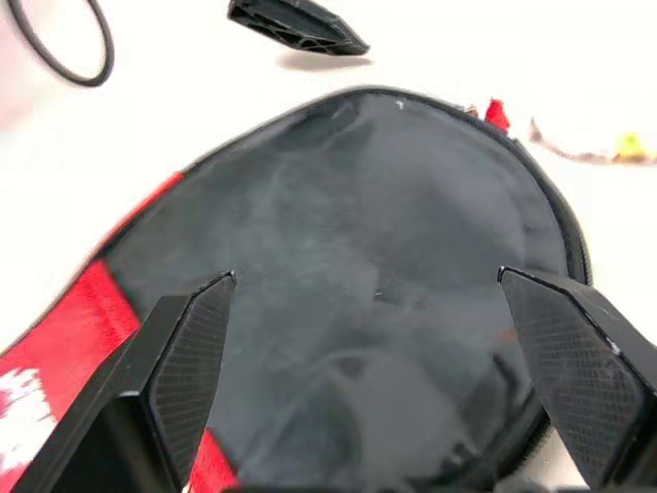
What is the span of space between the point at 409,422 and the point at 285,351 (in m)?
0.049

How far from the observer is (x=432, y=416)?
0.130 metres

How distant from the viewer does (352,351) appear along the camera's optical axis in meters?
0.147

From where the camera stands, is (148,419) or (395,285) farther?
(395,285)

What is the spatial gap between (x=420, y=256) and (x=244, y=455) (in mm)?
96

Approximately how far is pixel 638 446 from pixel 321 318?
0.106m

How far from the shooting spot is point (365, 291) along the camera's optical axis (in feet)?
0.520

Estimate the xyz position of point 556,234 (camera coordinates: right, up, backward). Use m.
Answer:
(0.090, 0.004, -0.153)

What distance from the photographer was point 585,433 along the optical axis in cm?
7.1

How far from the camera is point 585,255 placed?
0.149 meters

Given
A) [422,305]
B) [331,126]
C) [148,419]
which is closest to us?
[148,419]

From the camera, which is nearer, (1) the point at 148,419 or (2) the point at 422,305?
(1) the point at 148,419

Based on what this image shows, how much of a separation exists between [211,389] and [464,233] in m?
0.117

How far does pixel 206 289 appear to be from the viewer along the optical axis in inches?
3.36

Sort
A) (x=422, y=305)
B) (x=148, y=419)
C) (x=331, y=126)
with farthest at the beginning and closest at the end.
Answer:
(x=331, y=126), (x=422, y=305), (x=148, y=419)

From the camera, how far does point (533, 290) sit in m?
0.089

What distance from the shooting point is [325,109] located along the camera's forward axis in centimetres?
21.8

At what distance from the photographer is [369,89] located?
22.0cm

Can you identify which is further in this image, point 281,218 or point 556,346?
point 281,218

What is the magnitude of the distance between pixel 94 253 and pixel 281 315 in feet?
0.335

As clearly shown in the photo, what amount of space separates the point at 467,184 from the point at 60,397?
181 millimetres

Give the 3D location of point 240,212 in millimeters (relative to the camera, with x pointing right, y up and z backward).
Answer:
(-39, 16, -192)

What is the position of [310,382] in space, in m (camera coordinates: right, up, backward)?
(-0.004, -0.048, -0.142)
